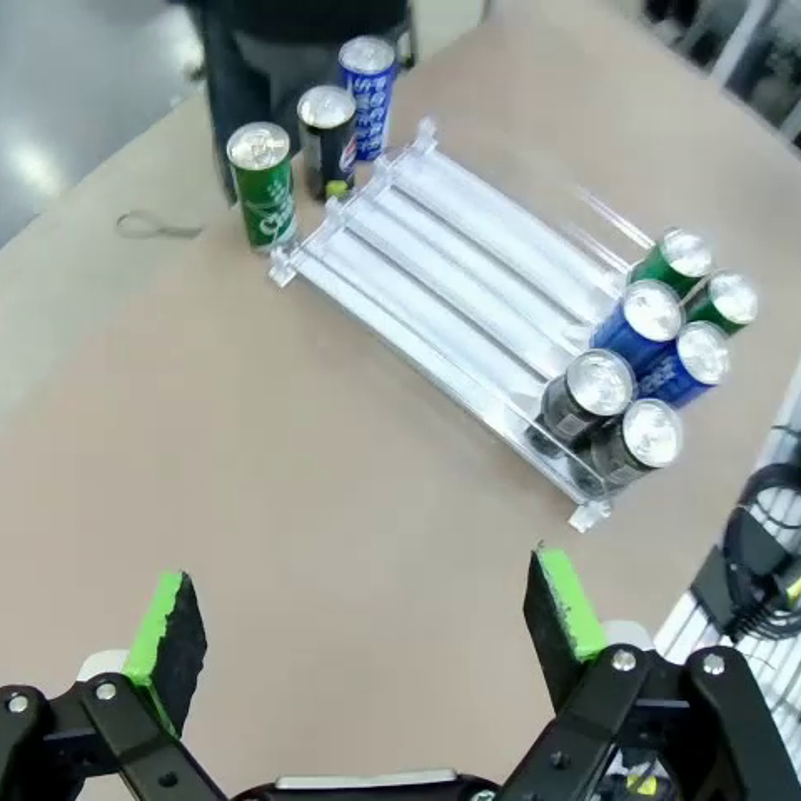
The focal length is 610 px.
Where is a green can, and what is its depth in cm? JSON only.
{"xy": [259, 149], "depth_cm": 47.6}
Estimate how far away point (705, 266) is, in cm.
41.9
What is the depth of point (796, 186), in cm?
62.7
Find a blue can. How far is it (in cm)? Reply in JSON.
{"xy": [367, 57], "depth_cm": 50.3}
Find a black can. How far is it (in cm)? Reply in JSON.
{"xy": [326, 107], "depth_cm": 51.2}
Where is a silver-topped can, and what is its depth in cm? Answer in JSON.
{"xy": [593, 391], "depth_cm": 40.7}
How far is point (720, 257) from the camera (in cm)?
58.5
